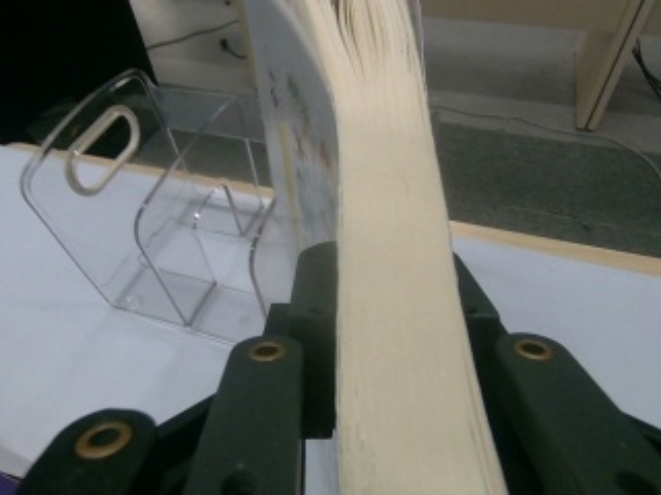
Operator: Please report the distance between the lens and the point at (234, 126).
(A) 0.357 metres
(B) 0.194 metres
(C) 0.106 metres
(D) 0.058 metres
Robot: A
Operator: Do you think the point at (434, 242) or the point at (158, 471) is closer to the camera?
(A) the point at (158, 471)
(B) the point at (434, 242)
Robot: A
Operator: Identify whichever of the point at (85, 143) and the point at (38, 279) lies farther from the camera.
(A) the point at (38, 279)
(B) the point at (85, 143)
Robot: A
